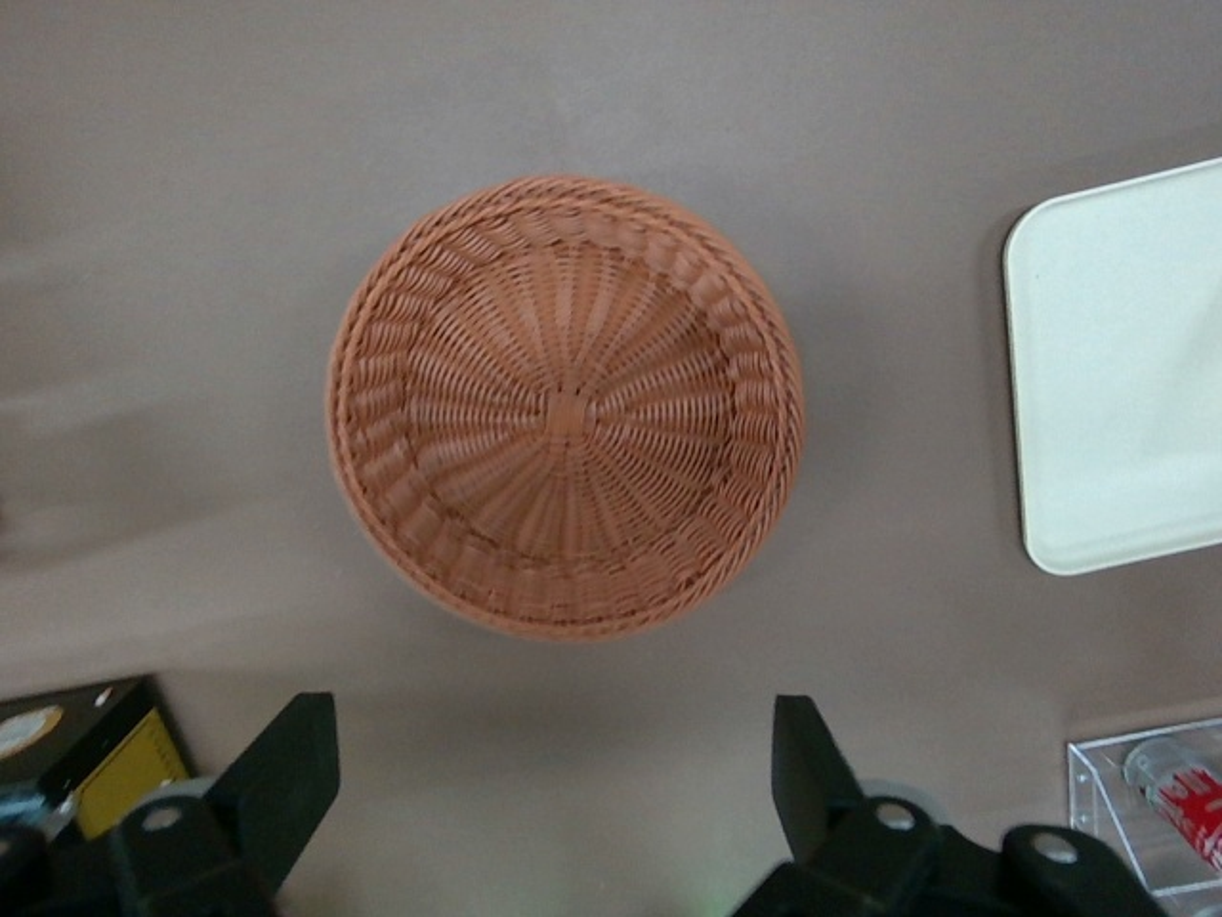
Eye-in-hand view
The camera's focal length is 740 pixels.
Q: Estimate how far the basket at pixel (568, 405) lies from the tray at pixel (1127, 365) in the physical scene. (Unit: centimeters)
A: 38.1 cm
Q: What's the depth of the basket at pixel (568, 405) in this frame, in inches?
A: 19.5 in
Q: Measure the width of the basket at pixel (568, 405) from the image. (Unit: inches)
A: 11.3 in
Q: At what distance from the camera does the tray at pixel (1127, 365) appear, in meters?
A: 0.500 m
